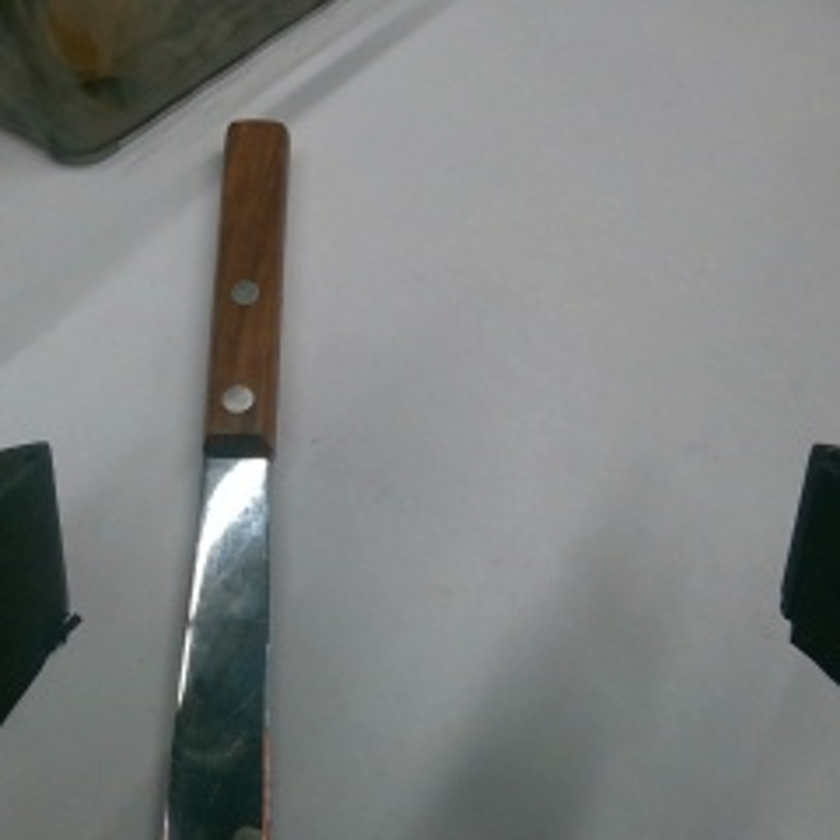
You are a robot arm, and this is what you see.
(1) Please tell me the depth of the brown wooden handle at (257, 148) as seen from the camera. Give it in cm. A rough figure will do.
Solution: roughly 19 centimetres
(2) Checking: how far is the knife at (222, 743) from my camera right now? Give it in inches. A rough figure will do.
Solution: roughly 5 inches
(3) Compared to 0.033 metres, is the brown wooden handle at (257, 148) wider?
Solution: no
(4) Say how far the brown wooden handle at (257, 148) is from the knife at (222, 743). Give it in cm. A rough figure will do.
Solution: roughly 14 centimetres
